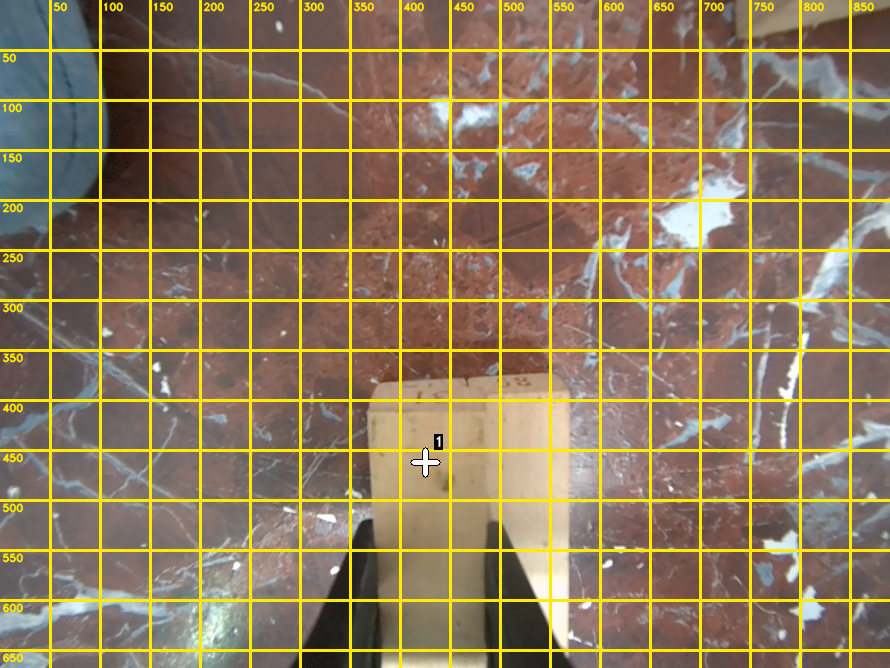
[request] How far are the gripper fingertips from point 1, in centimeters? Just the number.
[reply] 3.0
